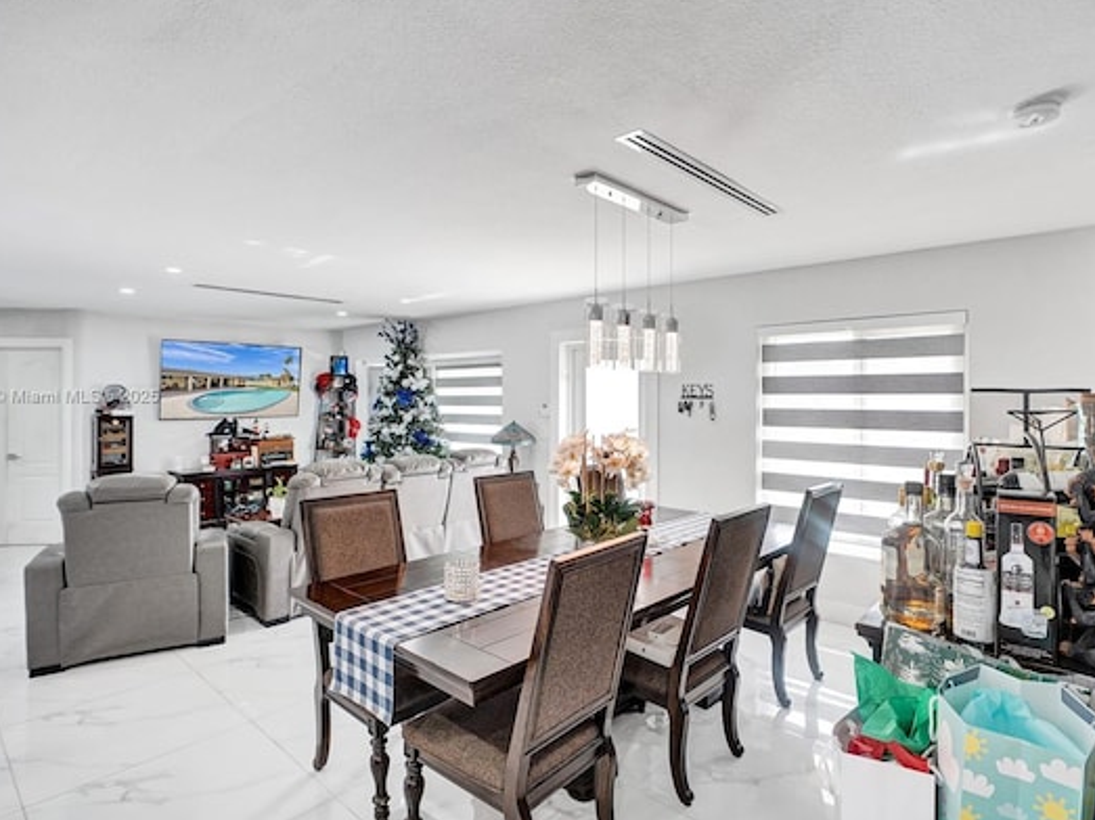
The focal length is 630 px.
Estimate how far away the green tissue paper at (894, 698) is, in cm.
94.5
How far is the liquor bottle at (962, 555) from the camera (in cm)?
133.5
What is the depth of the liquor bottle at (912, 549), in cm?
141.7
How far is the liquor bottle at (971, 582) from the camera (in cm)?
121.4
